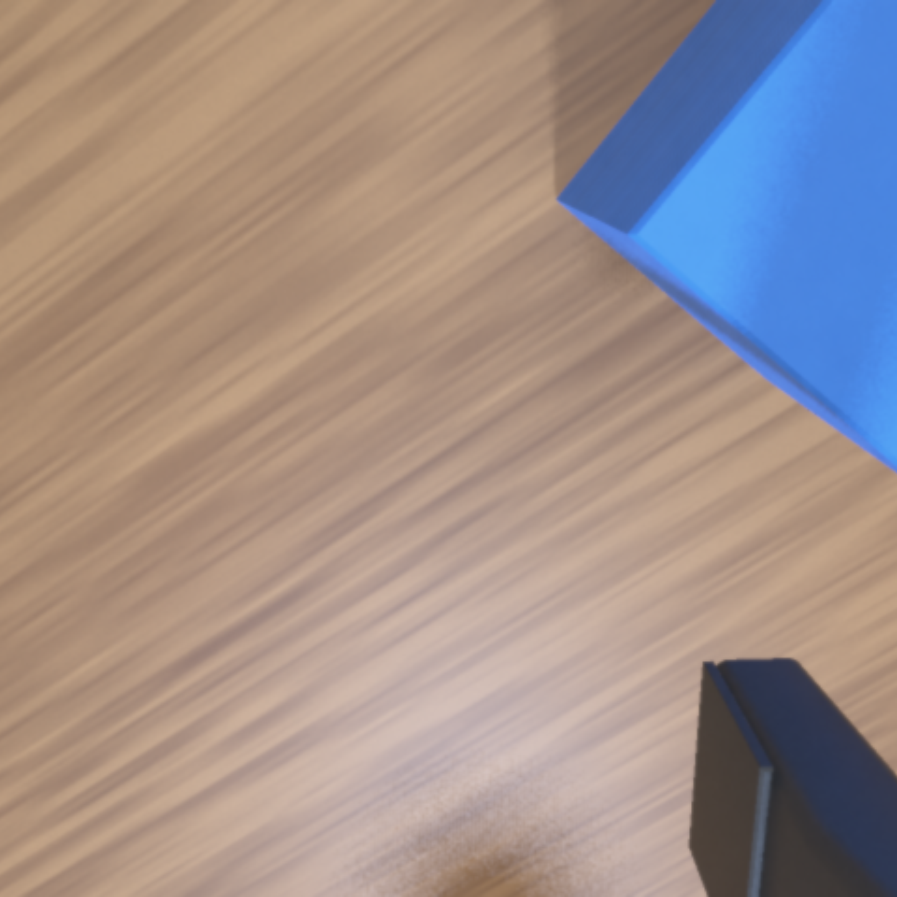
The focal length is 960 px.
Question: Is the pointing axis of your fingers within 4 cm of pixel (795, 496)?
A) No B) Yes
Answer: A

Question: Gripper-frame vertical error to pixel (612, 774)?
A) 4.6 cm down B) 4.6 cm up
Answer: A

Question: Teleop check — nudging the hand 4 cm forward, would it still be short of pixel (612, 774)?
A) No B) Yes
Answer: B

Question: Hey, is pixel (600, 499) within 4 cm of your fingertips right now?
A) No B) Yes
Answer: A

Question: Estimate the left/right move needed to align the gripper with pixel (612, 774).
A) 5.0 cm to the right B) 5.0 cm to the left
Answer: A

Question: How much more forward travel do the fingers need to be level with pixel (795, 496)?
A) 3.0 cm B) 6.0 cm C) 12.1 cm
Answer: B

